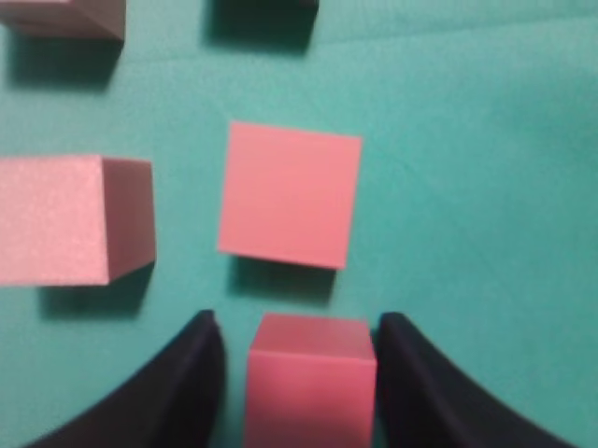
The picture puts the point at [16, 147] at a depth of 13.5 cm.
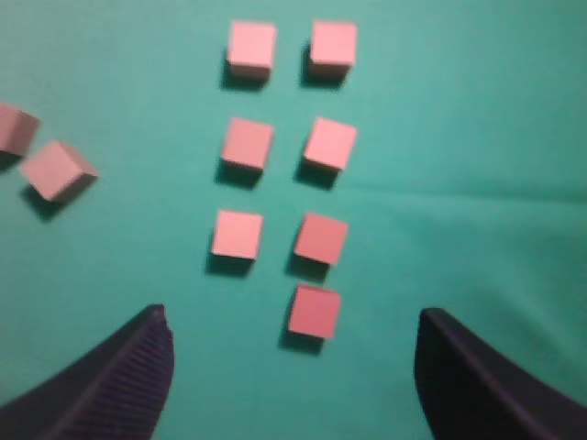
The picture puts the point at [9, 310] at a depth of 32.9 cm.
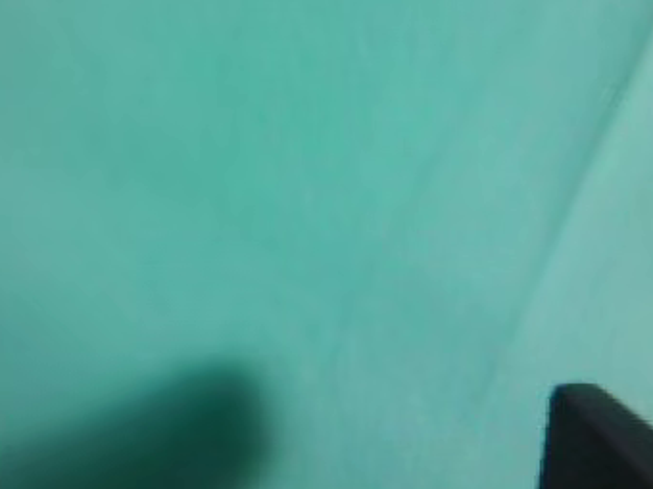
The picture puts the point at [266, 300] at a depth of 18.4 cm.
